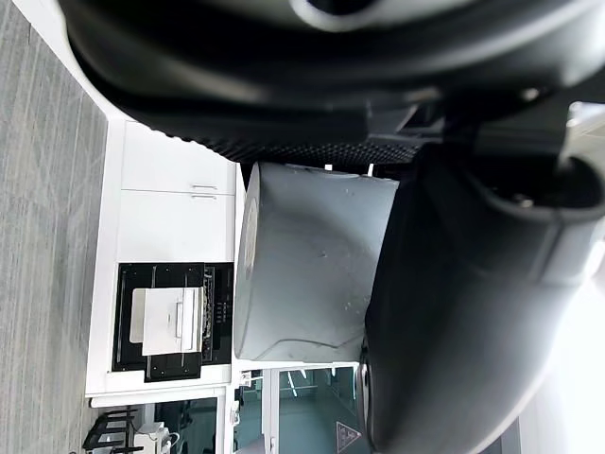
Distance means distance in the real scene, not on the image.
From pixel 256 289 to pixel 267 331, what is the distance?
1.3cm

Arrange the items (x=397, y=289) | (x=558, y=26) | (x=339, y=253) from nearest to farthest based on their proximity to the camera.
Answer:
(x=558, y=26)
(x=397, y=289)
(x=339, y=253)

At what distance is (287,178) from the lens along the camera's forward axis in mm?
81

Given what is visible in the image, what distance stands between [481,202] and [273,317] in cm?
5.8

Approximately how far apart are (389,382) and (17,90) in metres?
1.550

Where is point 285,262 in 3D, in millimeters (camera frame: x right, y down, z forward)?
(-8, 6, 75)

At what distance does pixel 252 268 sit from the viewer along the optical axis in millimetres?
76

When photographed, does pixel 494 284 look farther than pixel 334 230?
No

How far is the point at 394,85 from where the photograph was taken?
0.143 feet

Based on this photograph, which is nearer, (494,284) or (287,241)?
(494,284)

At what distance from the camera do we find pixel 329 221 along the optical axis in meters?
0.078

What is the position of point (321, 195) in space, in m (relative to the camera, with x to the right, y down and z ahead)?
(0.002, -0.013, 0.080)

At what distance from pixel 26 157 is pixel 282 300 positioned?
151.2 centimetres

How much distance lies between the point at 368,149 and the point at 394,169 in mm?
23

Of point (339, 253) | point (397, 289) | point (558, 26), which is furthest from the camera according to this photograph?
point (339, 253)

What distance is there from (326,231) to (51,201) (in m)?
1.623

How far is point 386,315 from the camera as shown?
61mm

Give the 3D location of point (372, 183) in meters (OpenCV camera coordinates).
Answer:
(0.017, -0.017, 0.084)

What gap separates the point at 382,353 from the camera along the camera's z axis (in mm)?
62

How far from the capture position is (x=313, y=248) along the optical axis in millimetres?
76

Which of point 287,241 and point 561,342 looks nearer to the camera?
point 561,342

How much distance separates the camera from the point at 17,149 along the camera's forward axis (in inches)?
40.15

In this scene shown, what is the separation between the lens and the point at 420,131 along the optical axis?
0.051 m
